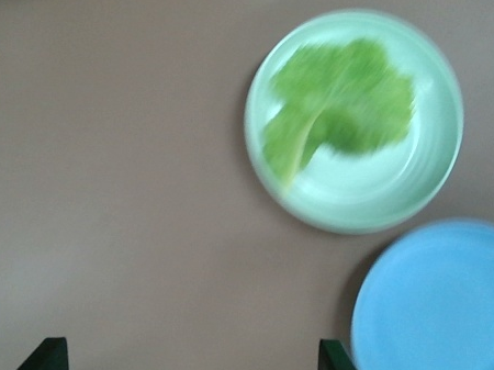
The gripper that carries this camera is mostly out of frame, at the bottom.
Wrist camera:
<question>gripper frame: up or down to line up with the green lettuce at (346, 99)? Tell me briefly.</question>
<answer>Move the gripper up.</answer>
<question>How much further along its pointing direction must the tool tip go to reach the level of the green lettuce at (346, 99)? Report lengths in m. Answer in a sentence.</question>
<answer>Measured along the approach axis, the fingertips are short of the green lettuce at (346, 99) by 0.236 m.</answer>
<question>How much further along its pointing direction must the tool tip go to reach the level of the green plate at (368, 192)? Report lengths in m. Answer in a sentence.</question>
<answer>Measured along the approach axis, the fingertips are short of the green plate at (368, 192) by 0.244 m.</answer>
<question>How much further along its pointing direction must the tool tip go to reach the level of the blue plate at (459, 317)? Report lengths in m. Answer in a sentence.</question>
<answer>Measured along the approach axis, the fingertips are short of the blue plate at (459, 317) by 0.234 m.</answer>
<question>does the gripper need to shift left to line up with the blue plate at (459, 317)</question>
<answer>No.</answer>
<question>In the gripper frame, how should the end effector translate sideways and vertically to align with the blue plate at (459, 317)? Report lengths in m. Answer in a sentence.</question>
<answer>The gripper should go 0.239 m to the right and 0.069 m down.</answer>
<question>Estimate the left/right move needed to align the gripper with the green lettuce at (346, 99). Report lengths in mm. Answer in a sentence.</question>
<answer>The lateral shift required before the jaws line up with the green lettuce at (346, 99) is 125 mm to the right.</answer>
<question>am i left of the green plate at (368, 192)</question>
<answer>Yes.</answer>
